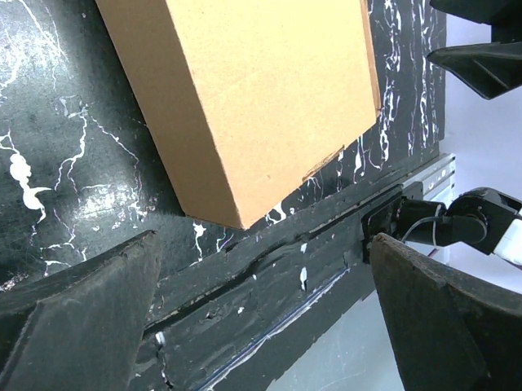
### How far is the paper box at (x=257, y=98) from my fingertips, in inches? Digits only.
3.6

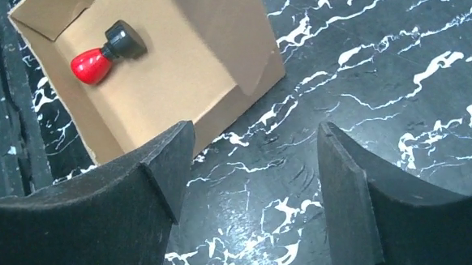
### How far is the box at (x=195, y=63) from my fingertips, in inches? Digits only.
10.0

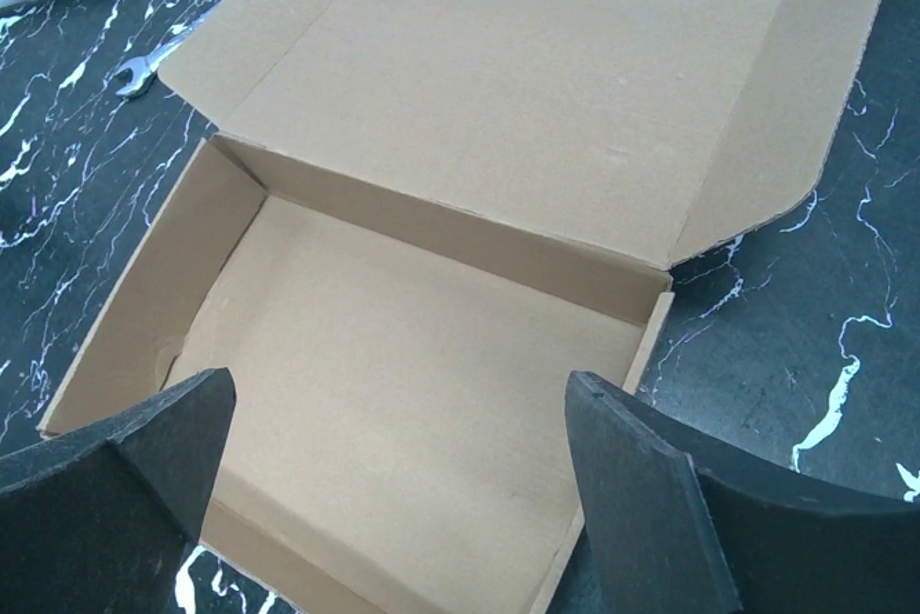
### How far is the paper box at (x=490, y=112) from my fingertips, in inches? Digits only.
7.8

